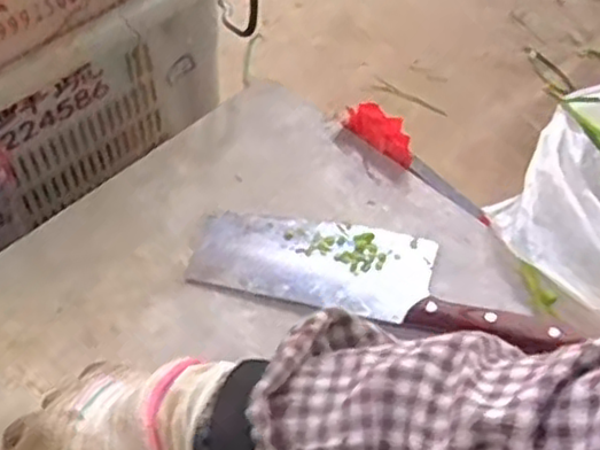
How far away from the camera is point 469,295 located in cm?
59.0

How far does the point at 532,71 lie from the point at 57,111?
75.8cm

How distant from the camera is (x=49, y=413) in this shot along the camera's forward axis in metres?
0.426

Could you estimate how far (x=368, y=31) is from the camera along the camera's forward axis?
1.239 m

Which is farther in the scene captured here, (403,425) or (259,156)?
(259,156)

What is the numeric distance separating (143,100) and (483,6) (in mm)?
746

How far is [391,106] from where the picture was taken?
3.688 ft

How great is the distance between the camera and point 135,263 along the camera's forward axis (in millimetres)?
588

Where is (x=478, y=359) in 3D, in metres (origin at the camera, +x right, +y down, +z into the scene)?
(0.078, 0.058, 0.335)

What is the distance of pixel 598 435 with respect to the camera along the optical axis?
10.93 inches

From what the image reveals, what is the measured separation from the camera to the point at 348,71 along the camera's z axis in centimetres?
118.7

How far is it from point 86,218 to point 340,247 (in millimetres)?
202

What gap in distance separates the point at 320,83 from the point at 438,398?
907 millimetres

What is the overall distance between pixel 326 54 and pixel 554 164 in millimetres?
642

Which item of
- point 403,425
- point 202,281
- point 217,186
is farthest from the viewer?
point 217,186

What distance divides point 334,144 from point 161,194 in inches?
6.10

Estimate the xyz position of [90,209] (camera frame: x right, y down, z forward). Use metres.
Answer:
(-0.168, -0.012, 0.621)

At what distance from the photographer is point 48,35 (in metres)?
0.676

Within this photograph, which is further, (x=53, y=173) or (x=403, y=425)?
(x=53, y=173)

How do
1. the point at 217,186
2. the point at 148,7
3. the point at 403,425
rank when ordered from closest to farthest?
the point at 403,425 → the point at 217,186 → the point at 148,7

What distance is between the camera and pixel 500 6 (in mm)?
1317

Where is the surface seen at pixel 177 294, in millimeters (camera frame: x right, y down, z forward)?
(-90, 51, 572)

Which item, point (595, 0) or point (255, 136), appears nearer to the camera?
point (255, 136)
